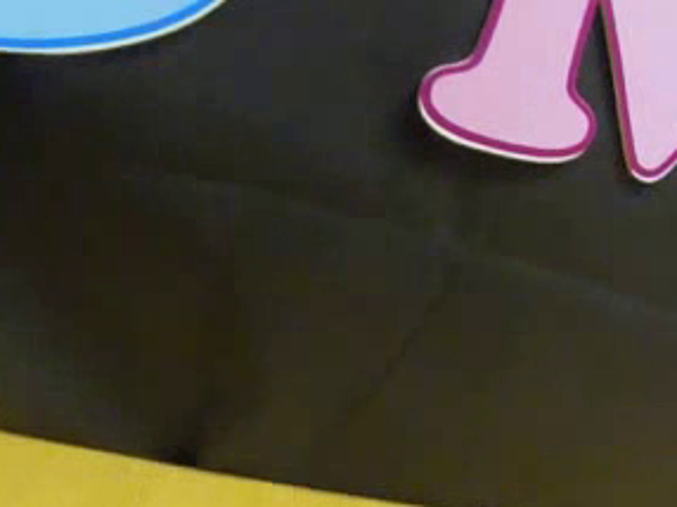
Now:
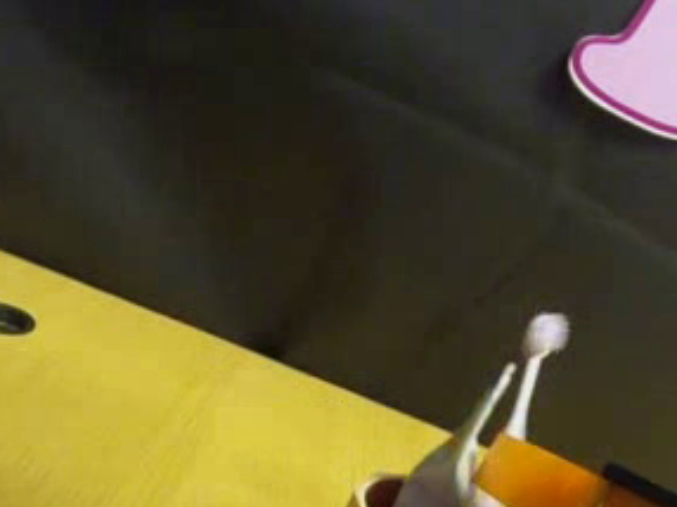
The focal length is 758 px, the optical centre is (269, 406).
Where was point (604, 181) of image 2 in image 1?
[489, 222]
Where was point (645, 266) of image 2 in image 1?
[553, 300]
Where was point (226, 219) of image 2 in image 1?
[96, 338]
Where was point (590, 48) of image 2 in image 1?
[440, 80]
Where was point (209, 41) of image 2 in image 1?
[25, 158]
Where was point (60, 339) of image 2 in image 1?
out of view
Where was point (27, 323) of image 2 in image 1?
out of view
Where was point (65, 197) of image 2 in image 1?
out of view
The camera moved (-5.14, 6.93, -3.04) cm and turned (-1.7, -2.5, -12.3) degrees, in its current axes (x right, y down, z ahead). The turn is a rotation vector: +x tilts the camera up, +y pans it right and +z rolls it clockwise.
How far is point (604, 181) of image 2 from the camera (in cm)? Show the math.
In image 1: (489, 222)
Lens distortion: too large to triangulate
Depth ≈ 48.7 cm
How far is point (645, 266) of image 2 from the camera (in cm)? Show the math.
In image 1: (553, 300)
Lens distortion: too large to triangulate
Depth ≈ 51.9 cm
